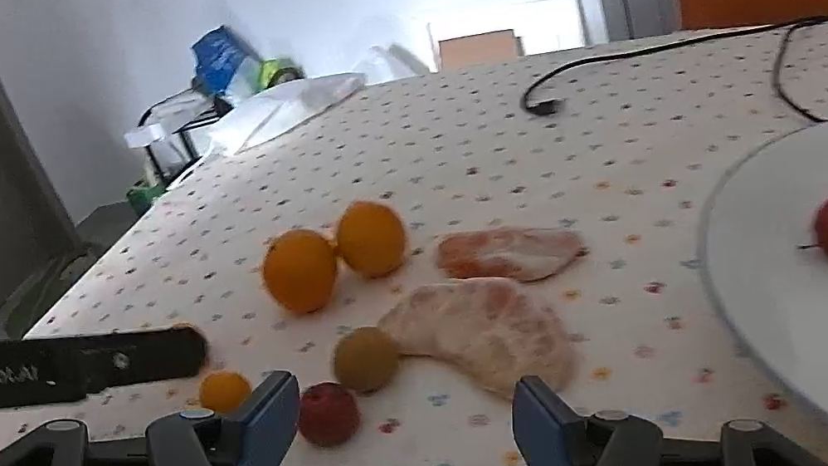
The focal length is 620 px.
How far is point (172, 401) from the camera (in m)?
0.284
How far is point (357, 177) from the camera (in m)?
0.444
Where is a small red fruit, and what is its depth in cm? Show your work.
Location: (327, 418)
Opposite edges: (329, 382), (329, 447)
Apparent size = 447 - 382 = 65 px
Real size ~ 2.5 cm
Distance = focal length * real size / apparent size = 620 * 2.5 / 65 = 23.8 cm
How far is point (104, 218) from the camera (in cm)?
262.9
